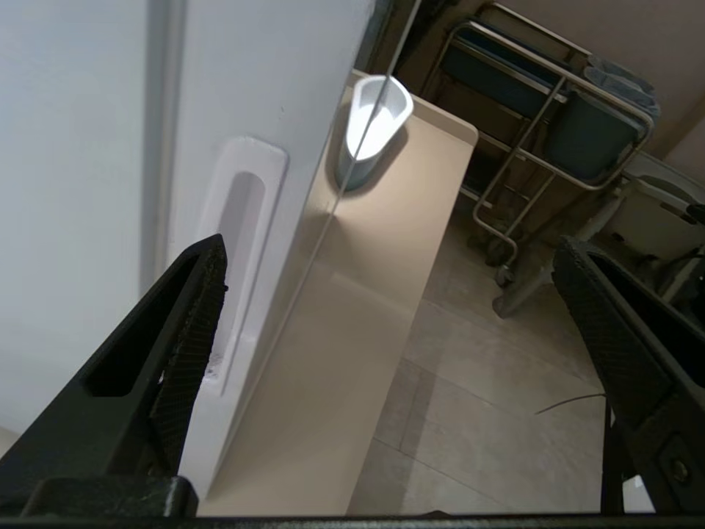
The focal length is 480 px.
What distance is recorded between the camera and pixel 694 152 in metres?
1.96

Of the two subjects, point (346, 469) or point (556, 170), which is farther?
point (556, 170)

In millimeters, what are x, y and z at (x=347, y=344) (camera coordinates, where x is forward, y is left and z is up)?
(491, 5, -83)

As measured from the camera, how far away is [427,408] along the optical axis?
1604mm

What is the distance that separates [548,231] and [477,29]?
93.0cm

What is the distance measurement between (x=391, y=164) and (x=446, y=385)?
3.724 feet

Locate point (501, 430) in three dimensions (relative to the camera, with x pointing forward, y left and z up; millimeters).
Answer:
(1669, -524, -585)

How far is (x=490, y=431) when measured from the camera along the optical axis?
5.408ft

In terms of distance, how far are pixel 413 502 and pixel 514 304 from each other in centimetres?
96.3

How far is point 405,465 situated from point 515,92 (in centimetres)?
132.3

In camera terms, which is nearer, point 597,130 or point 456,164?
point 456,164

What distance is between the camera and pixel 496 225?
2180mm

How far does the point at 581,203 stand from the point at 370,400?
1862 millimetres

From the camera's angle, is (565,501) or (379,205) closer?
(379,205)

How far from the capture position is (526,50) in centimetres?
163.8

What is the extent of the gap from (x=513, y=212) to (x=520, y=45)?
733 mm

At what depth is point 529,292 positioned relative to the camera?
1.97 meters

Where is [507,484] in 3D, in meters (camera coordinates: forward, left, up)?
(1.542, -0.503, -0.717)

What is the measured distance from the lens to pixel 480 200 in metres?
2.12

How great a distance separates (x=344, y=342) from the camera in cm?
49.3

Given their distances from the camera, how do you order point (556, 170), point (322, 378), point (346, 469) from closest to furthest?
point (346, 469) → point (322, 378) → point (556, 170)

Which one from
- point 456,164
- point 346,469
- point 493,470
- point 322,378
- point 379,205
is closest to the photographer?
point 346,469

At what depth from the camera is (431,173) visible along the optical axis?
0.79 metres
